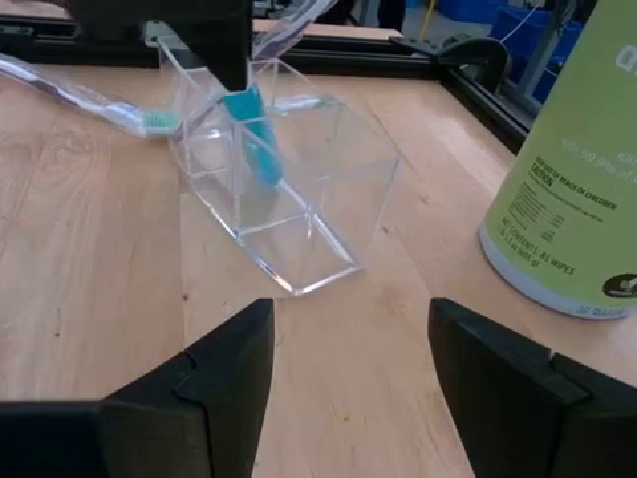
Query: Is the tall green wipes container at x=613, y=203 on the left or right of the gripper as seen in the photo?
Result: right
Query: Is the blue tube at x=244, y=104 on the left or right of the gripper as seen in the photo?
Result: left
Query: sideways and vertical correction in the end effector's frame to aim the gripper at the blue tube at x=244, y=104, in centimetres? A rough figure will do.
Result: 5 centimetres to the left / 4 centimetres up
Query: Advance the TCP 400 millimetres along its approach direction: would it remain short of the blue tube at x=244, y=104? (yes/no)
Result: no
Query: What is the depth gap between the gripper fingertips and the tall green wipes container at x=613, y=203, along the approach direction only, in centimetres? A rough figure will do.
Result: approximately 10 centimetres
